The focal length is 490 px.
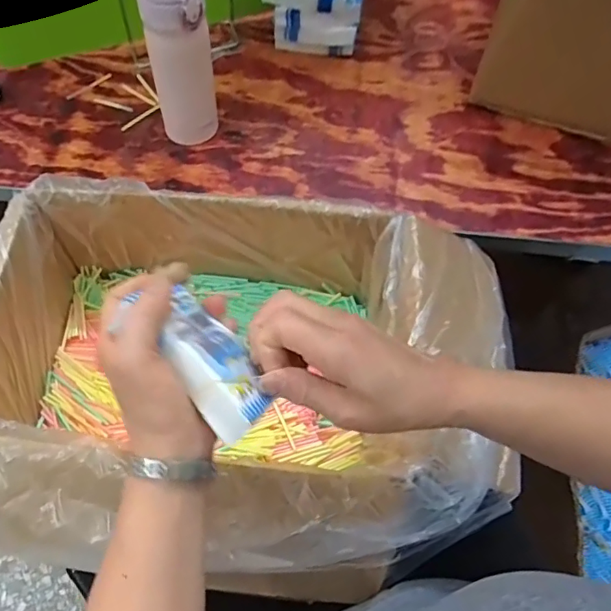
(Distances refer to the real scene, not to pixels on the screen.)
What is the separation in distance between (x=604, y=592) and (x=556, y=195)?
1.643ft

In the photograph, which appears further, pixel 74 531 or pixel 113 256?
pixel 113 256

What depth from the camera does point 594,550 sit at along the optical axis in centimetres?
68.7

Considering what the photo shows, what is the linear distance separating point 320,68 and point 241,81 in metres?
0.11

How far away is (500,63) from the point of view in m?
0.66

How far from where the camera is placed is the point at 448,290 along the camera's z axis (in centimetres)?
48.3

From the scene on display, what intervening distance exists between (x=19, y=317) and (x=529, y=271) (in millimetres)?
1168

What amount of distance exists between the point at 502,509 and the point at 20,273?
526 mm

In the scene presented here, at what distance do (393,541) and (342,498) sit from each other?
52 mm

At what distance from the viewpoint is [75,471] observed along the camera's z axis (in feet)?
1.20

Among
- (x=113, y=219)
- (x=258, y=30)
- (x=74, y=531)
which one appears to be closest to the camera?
(x=74, y=531)

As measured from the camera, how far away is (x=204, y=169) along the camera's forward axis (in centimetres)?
62.1

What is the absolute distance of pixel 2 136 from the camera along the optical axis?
63.3cm

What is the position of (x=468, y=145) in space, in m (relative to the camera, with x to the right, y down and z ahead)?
(0.194, -0.194, 0.668)

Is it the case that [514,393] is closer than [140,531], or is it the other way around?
[140,531]

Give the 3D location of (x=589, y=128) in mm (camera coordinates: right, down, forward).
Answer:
(340, -212, 687)

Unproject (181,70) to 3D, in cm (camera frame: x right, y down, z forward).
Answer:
(-14.0, -25.5, 55.4)

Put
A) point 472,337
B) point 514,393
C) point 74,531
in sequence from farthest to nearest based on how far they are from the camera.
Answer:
point 472,337 > point 74,531 > point 514,393

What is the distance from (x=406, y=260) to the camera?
0.49m

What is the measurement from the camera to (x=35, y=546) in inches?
14.51

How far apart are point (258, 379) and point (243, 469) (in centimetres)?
11.3

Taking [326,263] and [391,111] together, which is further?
[391,111]

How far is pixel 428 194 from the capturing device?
62.6cm
